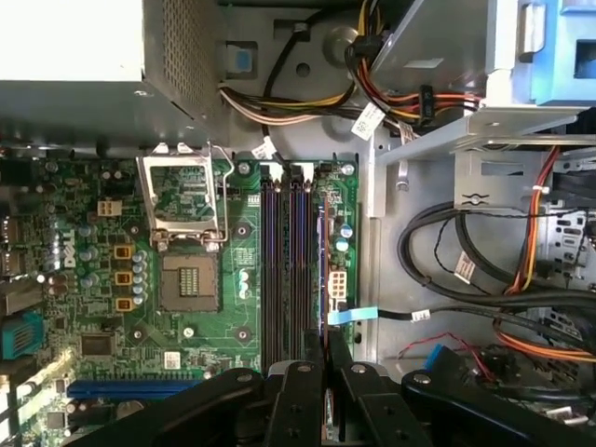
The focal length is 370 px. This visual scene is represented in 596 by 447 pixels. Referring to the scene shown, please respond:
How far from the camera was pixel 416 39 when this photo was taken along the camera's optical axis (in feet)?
0.548

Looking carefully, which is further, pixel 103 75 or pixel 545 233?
pixel 545 233

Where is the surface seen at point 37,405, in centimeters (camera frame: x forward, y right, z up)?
(26.3, -18.9, -12.8)

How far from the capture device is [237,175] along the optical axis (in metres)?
0.254

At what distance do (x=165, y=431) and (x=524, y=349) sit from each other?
226 millimetres

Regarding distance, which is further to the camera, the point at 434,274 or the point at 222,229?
the point at 434,274

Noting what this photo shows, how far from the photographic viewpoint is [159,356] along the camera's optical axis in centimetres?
26.3

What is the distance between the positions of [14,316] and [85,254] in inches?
2.36

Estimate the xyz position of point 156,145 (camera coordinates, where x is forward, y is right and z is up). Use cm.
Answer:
(24.1, -9.3, 5.4)

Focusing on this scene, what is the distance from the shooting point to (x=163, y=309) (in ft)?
0.843

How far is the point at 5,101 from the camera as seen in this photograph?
13.4 cm

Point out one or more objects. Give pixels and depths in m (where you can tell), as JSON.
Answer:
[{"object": "ram", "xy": [323, 280]}, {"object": "empty CPU socket", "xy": [189, 283], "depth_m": 0.258}]

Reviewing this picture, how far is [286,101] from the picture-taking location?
0.253 m

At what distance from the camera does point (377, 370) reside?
0.393 ft

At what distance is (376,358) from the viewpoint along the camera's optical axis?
11.05 inches

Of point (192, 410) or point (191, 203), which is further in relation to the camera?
point (191, 203)

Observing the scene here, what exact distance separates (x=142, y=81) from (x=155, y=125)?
2.79 inches

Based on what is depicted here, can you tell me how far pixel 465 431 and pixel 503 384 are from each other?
16.8cm
